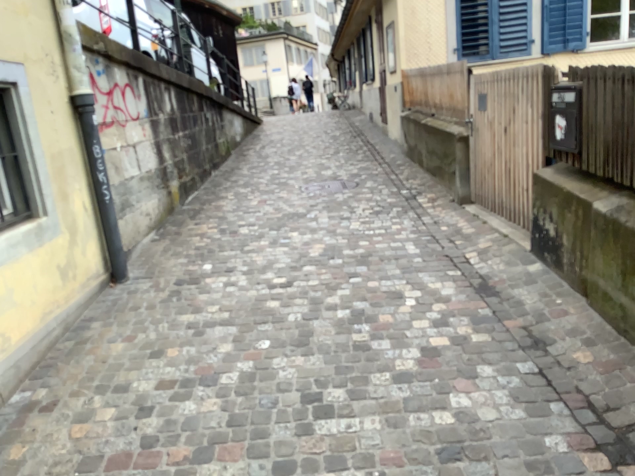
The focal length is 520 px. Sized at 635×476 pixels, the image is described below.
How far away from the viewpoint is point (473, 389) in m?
2.30

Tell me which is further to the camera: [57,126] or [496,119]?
[496,119]

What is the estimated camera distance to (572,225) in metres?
2.95

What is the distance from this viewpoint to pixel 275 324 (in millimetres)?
3025

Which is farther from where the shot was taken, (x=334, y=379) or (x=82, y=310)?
(x=82, y=310)

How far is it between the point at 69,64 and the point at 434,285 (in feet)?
9.46

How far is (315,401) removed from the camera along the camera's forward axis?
231 cm

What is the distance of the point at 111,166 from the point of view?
4012 millimetres

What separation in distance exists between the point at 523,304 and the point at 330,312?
112cm

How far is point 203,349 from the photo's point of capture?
9.28ft

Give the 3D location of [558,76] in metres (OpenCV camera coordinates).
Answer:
(1.47, -0.97, 3.09)

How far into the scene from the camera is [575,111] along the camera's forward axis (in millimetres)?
2969

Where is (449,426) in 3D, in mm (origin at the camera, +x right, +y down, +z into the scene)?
(552, 759, 2086)

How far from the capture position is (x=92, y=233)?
3664 mm

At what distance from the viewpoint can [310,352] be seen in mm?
2711

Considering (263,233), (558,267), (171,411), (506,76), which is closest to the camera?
(171,411)

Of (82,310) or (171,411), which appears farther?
(82,310)

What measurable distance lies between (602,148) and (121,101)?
151 inches

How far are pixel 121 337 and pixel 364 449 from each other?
1.70 m

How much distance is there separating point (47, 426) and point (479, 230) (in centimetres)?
338

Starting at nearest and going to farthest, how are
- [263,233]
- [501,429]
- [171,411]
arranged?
[501,429] < [171,411] < [263,233]

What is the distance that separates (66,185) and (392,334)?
89.5 inches

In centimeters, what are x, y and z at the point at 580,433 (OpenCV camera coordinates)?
(103, 75, 198)
